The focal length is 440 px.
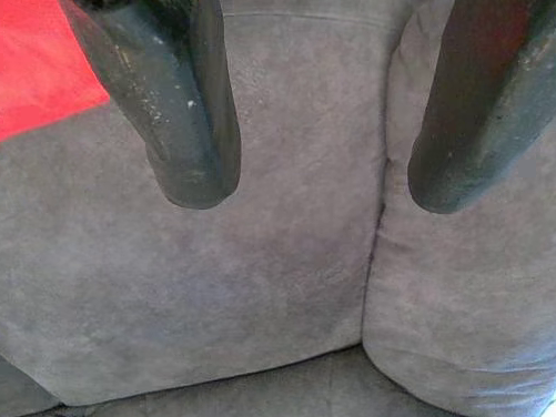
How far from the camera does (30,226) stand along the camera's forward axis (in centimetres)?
40.7

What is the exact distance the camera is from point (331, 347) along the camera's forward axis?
2.138 ft

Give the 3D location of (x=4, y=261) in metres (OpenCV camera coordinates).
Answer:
(-0.266, 0.051, 0.429)

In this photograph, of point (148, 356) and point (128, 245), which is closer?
point (128, 245)

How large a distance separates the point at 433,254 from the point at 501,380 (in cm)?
24.1

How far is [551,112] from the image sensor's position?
6.2cm

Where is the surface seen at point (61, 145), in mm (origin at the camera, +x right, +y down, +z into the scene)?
(-184, -53, 373)

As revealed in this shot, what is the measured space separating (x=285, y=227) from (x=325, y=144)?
100 mm

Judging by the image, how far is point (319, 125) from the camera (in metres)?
0.39

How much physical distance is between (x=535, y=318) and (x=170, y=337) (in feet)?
1.34

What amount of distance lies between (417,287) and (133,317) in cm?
32.0

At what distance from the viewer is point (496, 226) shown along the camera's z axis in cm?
36.1

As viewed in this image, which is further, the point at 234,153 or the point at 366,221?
the point at 366,221

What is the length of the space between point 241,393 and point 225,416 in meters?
0.04

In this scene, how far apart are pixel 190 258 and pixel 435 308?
0.881 feet

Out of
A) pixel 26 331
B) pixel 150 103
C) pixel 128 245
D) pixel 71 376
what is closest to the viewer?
pixel 150 103

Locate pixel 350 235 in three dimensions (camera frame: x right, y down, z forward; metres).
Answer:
(0.080, 0.030, 0.485)

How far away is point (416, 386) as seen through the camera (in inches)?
23.63

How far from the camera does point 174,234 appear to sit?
0.43m

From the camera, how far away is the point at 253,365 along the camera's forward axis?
0.63 metres

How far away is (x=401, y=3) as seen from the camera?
37.3 cm

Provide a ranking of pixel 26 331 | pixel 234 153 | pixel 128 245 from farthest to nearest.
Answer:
pixel 26 331
pixel 128 245
pixel 234 153

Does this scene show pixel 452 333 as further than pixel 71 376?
No
